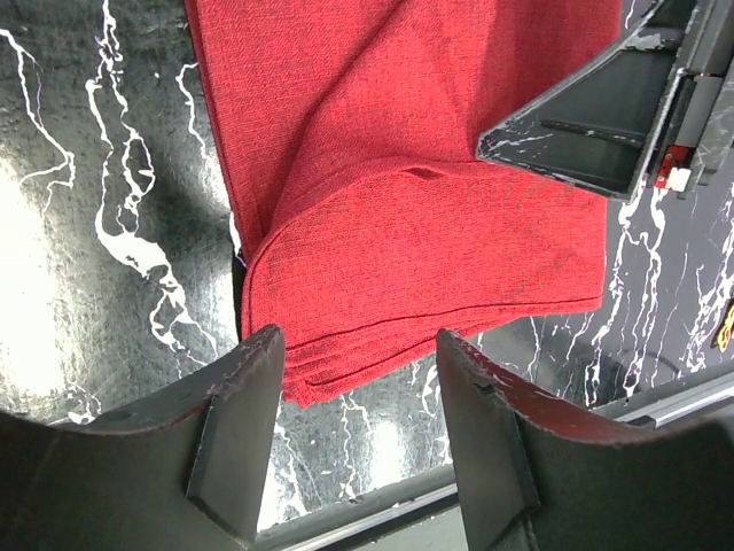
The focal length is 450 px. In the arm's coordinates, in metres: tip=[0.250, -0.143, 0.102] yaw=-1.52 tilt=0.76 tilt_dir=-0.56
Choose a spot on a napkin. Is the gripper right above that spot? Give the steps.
Napkin: pixel (424, 241)
Where the gripper would land: (280, 275)
Offset right in the image ≈ 0.088 m
Offset up in the image ≈ 0.011 m
Image right, in the arm's axes = (cos(yaw), sin(yaw)) = (cos(-1.52), sin(-1.52)) = (0.051, -0.999)
Image up, in the arm's axes = (-sin(yaw), cos(yaw)) = (0.999, 0.051)
Move = offset right × image right + offset up × image up = 0.088 × (0.051, -0.999) + 0.011 × (0.999, 0.051) = (0.015, -0.087) m
Target = tip + move = (0.250, -0.143) + (0.015, -0.087) = (0.265, -0.230) m
Length of the move = √(0.015² + (-0.087)²) = 0.088 m
Lined up (within 0.02 m)? 0.088 ≥ 0.02, so no
